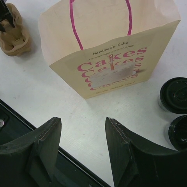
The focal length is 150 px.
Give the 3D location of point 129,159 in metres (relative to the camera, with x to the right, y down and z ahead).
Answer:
(0.017, 0.031, 0.074)

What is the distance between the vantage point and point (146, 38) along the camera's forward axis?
0.25 m

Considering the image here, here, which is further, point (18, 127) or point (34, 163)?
point (18, 127)

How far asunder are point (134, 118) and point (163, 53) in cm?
22.3

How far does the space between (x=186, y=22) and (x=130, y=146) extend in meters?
0.56

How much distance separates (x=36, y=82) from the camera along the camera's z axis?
54.2 centimetres

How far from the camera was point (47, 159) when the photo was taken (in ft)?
0.28

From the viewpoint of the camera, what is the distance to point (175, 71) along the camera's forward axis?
0.47 metres

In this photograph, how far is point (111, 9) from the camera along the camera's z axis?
323mm

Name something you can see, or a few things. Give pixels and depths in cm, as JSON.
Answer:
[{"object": "pink paper bag", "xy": [111, 51], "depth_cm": 26.3}]

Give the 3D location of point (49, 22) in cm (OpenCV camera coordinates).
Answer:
(-8.0, -12.9, 27.2)

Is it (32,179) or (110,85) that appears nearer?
(32,179)

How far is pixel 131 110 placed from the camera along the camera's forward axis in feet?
1.55

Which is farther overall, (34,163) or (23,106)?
(23,106)

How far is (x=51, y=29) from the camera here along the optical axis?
0.27 metres

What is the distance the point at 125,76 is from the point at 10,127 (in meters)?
0.43

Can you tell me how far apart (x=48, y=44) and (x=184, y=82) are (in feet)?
1.02

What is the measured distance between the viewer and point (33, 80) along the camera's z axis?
1.789ft
